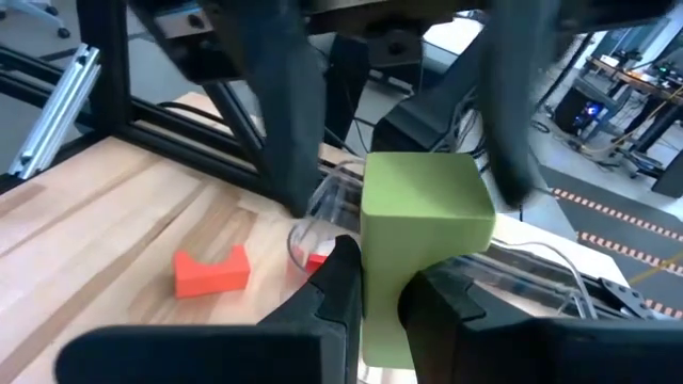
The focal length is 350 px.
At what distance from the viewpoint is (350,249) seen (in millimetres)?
95

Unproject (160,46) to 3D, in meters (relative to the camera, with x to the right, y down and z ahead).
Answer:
(-0.072, -0.057, 0.131)

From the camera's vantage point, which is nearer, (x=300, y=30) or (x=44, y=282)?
(x=300, y=30)

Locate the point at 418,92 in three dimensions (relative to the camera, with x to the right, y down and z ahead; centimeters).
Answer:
(7.6, -10.8, 36.4)

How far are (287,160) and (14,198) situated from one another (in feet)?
1.250

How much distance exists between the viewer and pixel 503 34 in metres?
0.074

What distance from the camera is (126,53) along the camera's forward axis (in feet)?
1.238

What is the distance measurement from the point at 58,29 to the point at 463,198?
307.0 cm

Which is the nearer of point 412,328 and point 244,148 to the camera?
point 412,328

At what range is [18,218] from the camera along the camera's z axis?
0.303m

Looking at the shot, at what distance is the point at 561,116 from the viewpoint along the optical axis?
3.921 meters

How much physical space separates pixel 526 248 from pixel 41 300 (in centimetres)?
56.1

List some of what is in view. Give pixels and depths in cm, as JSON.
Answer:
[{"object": "orange arch", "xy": [211, 270], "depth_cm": 29.3}, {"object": "light green block", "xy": [423, 218], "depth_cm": 7.4}]

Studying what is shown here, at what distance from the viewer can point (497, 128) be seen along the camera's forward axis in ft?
0.228

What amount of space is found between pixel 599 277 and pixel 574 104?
409.2 centimetres

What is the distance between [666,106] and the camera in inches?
134.07

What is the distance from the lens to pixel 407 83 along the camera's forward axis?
0.696 meters

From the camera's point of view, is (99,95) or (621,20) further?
(99,95)
